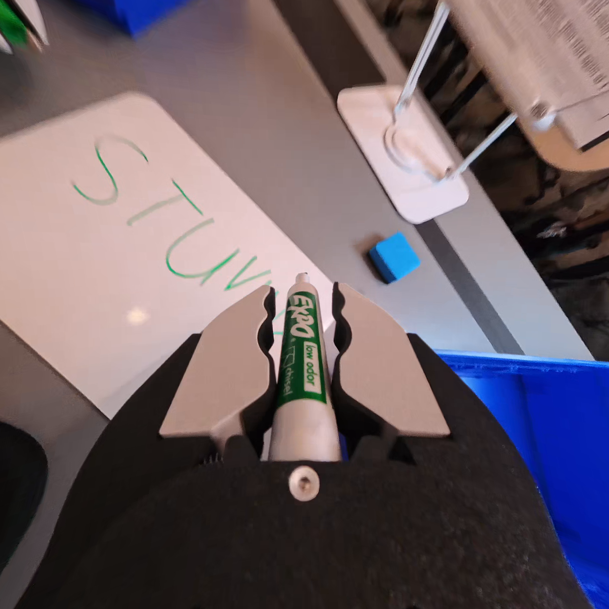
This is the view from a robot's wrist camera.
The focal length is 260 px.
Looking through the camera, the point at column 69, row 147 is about 9 in away.
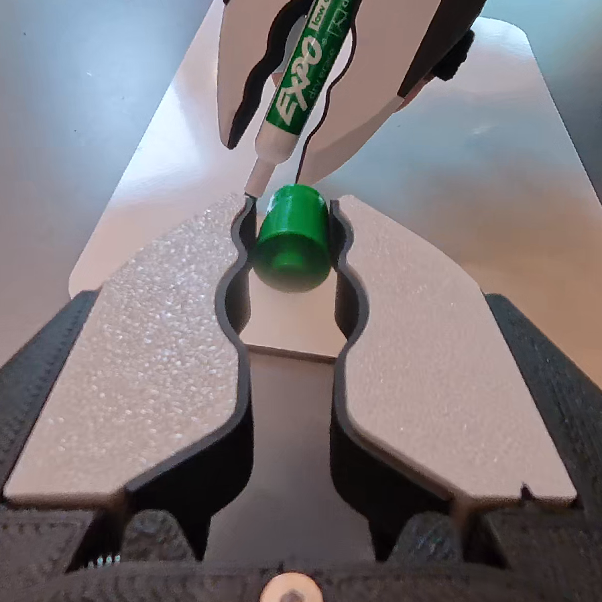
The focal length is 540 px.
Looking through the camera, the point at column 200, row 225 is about 4 in away.
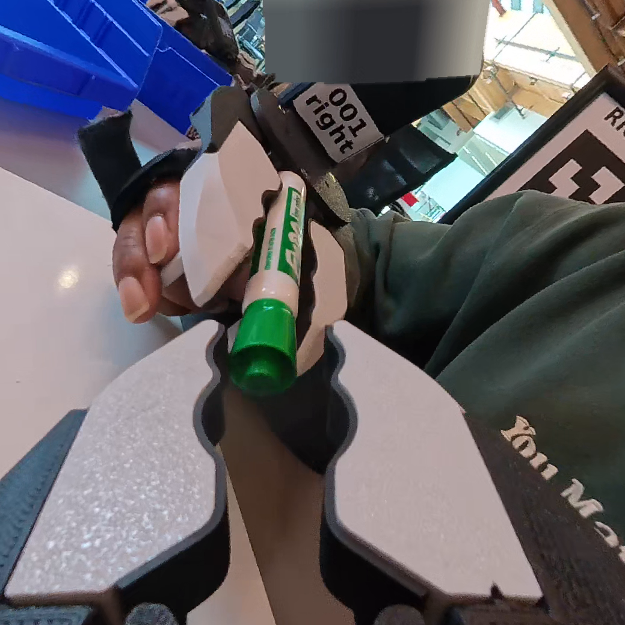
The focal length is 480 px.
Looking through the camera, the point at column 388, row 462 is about 3 in away.
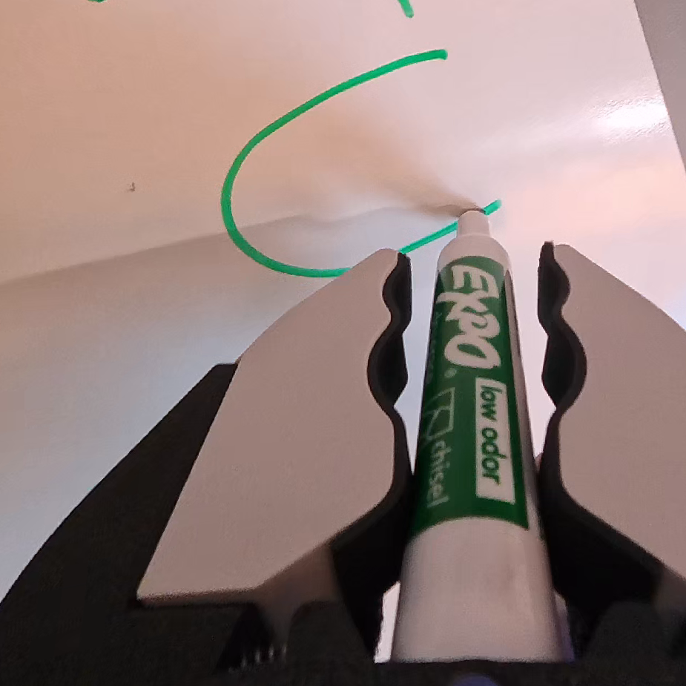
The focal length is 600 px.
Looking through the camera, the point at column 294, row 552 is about 3 in away.
